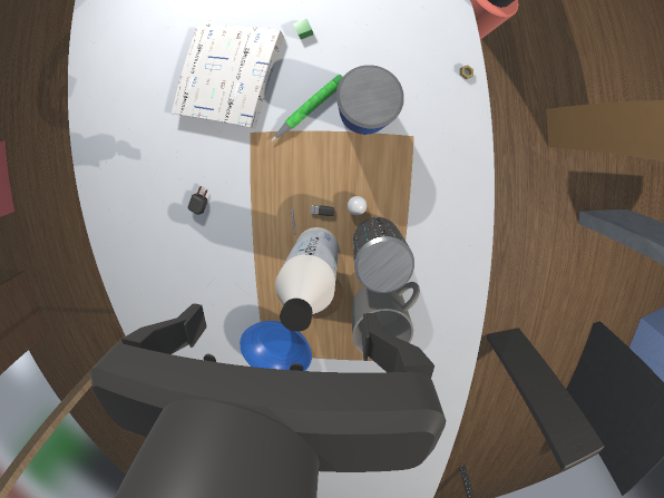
The plug at x=322, y=210 sits 0.418 metres from the camera.
The can at x=381, y=255 appears at a camera distance of 0.331 metres.
In this image, the depth of pixel x=88, y=163 is roughly 0.417 metres.
In this image, the depth of the charger at x=198, y=202 is roughly 0.413 metres.
